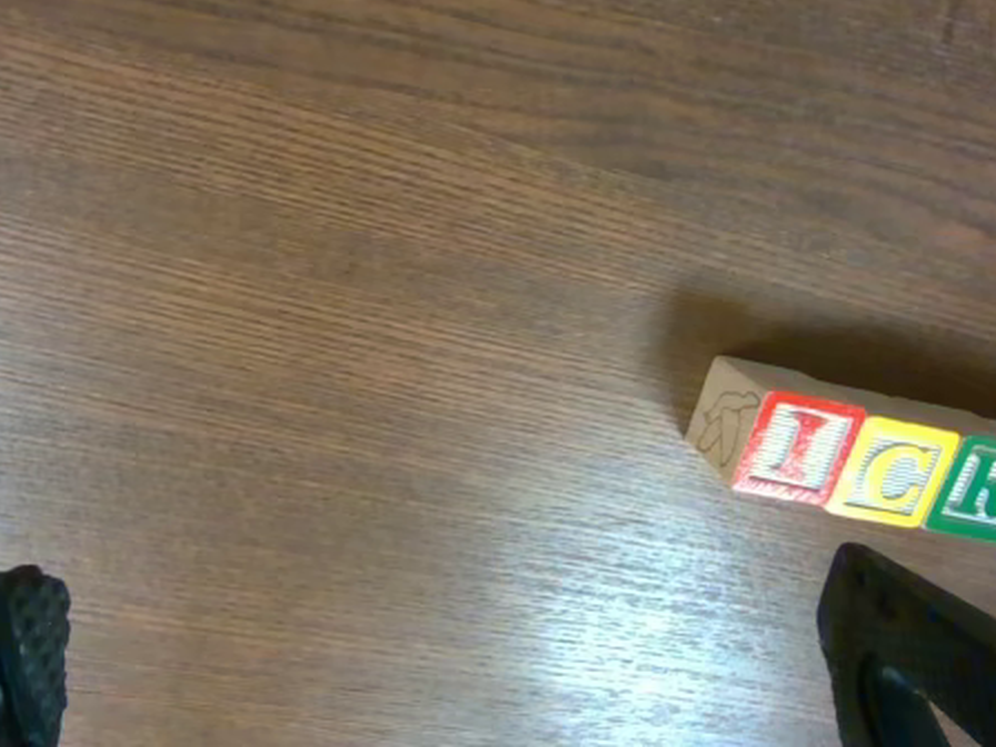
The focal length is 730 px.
Approach-axis distance from fingertips to the yellow-faced cube @ (x=901, y=454), please. Report lengths in m. Roughly is fine. Return JSON. -> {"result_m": 0.09}
In the left-right direction, how far is the yellow-faced cube @ (x=901, y=454) from the fingers in m? Roughly is fine. Return JSON. Use signs: + is right. -> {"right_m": 0.13}
